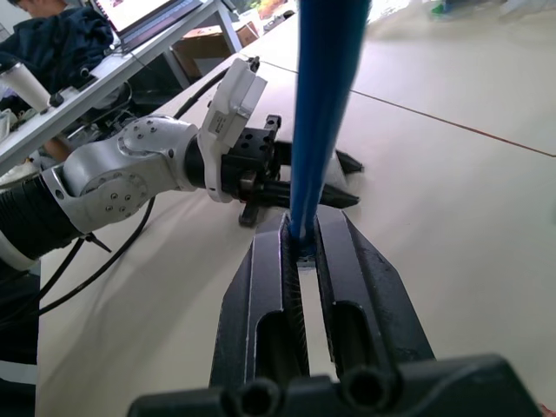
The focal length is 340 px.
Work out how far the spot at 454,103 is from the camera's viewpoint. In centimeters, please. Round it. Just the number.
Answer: 32
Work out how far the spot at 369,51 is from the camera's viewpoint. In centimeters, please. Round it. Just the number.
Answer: 47
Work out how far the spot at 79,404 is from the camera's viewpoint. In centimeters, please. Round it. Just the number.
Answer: 26
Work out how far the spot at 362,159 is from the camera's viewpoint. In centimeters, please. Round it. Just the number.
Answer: 31
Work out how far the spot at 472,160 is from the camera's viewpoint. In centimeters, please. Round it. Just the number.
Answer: 26
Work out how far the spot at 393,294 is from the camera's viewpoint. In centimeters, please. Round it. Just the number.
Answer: 7
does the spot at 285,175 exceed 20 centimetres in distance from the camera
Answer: yes
